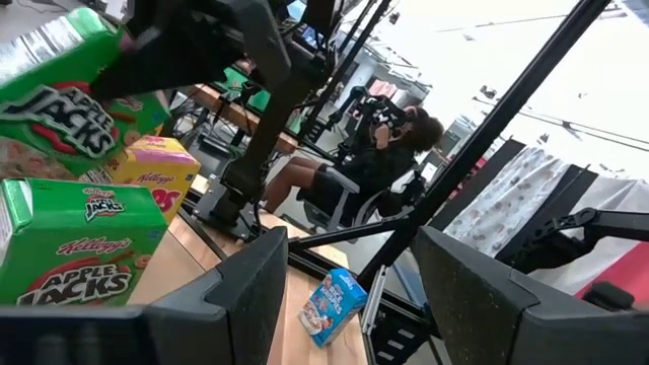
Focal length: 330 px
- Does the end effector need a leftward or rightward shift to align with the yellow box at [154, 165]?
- left
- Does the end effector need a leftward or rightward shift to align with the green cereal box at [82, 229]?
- left
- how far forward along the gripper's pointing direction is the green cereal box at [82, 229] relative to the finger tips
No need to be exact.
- 5 cm
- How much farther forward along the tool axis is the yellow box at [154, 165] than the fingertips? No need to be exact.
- 15 cm
